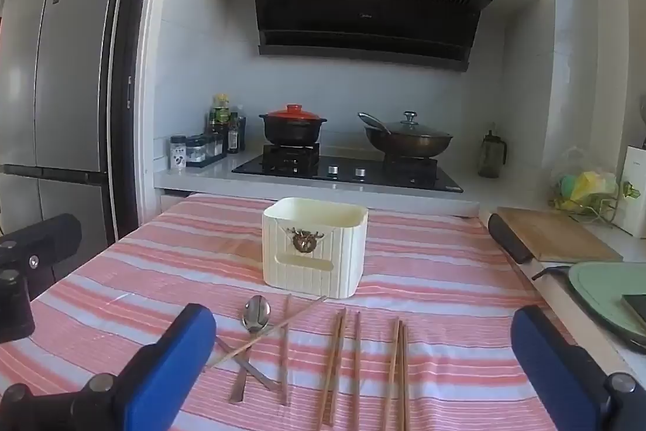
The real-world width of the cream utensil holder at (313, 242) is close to 16.5 cm.
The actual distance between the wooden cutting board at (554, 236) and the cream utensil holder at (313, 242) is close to 52.4 cm.
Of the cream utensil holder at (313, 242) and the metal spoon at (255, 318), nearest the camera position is the metal spoon.
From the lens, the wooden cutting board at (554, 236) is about 71.0 cm away.
